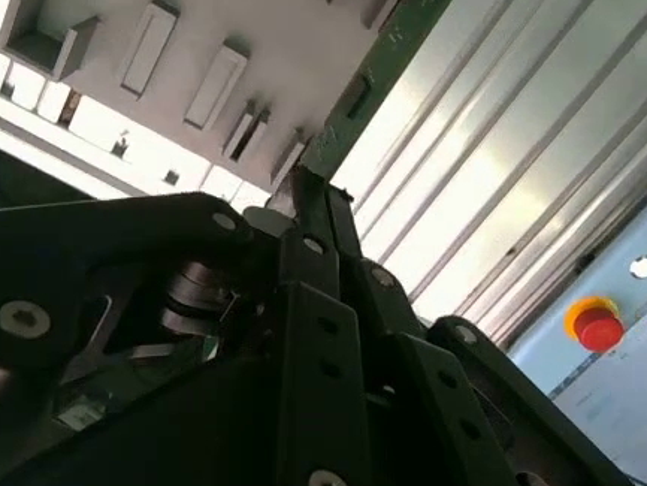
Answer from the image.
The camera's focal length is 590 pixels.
the surface at (565, 458) or the surface at (498, 38) nearer to camera
Answer: The surface at (565, 458)
The surface at (363, 177) or the surface at (144, 483), which one's closer?
Answer: The surface at (144, 483)
Depth-wise, how much farther is the surface at (526, 293) than the surface at (132, 162)?
Answer: Roughly 6.5 cm
Give me the range from the camera to the surface at (628, 281).
Answer: Roughly 41.7 cm
